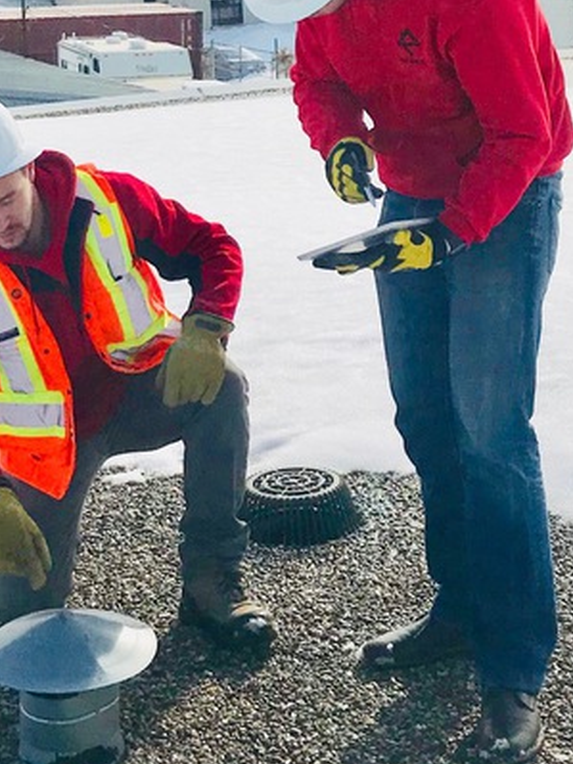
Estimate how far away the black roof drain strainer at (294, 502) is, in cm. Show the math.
Edge pixels: (240, 510), (360, 511)
Physical size ≈ 31.6 cm
Size in pixels = √((360 − 240)² + (511 − 510)²) = 120 px
Focal length ≈ 1470 px
Depth = focal length × physical size ÷ size in pixels = 1470 × 31.6 ÷ 120 = 387.1 cm
